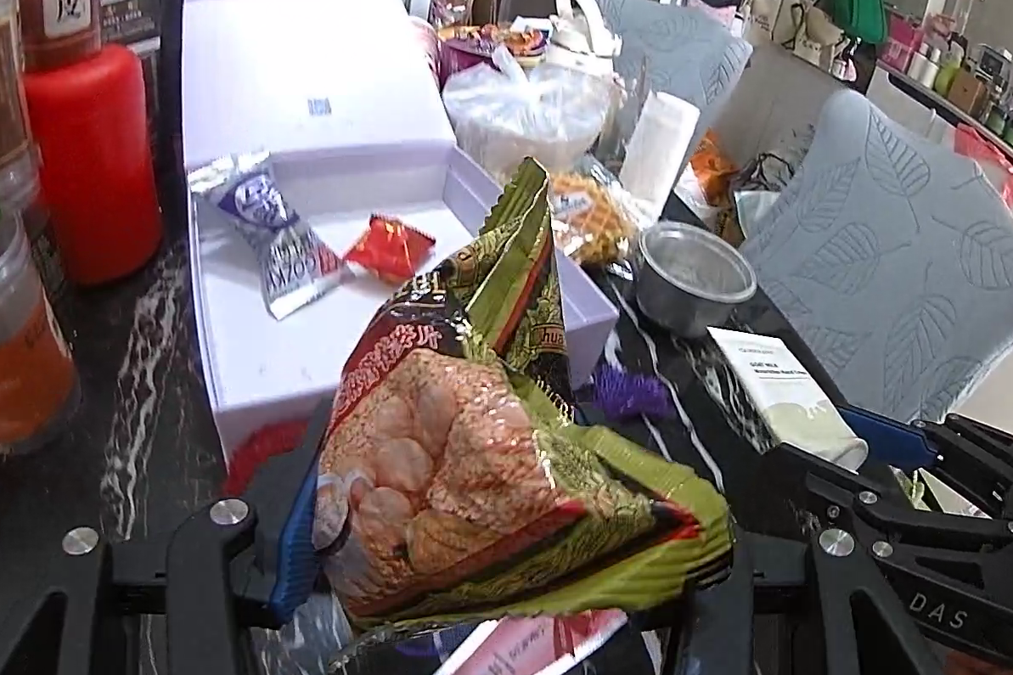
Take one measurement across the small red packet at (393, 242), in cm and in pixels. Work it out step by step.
True size ≈ 4.0 cm
Endpoints: (376, 275), (404, 223)
Apparent size = sqrt((404 - 376)^2 + (275 - 223)^2) = 59 px
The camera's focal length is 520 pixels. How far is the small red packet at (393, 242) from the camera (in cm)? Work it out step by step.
Depth = focal length * true size / apparent size = 520 * 4.0 / 59 = 35.3 cm
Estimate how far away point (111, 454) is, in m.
0.218
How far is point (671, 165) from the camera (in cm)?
44.9
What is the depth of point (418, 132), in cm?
41.6
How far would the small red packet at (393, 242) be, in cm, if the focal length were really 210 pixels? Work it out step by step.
Depth = focal length * true size / apparent size = 210 * 4.0 / 59 = 14.2 cm
